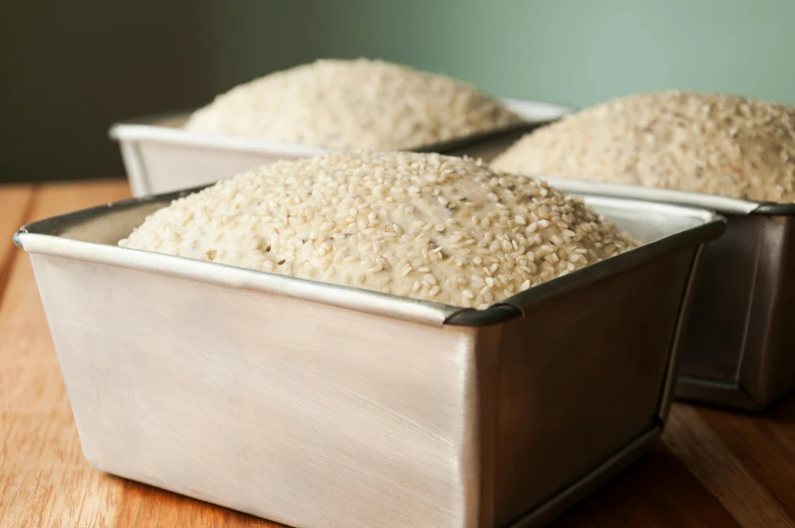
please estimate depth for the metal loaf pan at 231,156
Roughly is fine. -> 453 mm
